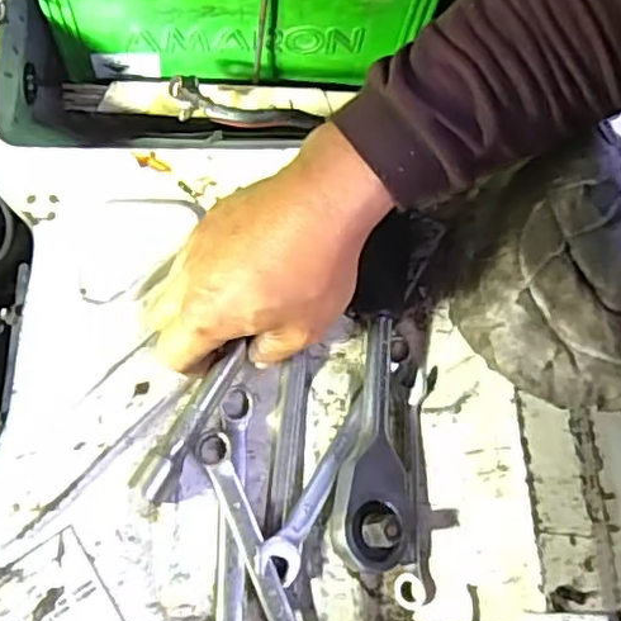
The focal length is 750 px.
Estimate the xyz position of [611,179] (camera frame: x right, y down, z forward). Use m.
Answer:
(0.179, -0.081, 0.451)

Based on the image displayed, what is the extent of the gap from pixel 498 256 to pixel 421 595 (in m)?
0.20

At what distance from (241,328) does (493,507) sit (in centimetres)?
16.8

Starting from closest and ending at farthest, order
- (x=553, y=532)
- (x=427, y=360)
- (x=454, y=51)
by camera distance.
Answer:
(x=454, y=51), (x=553, y=532), (x=427, y=360)

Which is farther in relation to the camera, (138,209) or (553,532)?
(138,209)

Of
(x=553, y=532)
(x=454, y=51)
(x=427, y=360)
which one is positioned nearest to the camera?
(x=454, y=51)

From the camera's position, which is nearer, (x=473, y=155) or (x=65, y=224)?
(x=473, y=155)

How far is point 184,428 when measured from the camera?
42.9 centimetres

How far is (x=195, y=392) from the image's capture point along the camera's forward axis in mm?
440

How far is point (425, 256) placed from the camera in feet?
1.62

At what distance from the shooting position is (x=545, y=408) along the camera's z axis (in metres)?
0.43

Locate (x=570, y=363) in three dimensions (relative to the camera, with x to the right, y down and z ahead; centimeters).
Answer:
(14.6, 2.7, 43.8)

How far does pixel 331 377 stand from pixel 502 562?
0.13m

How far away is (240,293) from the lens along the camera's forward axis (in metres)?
0.38

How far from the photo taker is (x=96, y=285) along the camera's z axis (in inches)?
17.99

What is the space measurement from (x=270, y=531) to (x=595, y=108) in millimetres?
280

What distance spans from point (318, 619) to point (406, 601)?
0.157 ft

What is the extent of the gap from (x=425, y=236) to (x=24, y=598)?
12.36 inches

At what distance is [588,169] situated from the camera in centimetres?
45.0

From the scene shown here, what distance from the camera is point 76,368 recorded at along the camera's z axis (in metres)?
0.44

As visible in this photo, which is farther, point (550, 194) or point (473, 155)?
point (550, 194)

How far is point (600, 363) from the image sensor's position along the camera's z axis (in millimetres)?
439

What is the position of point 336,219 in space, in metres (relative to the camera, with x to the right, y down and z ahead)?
(0.012, -0.046, 0.365)
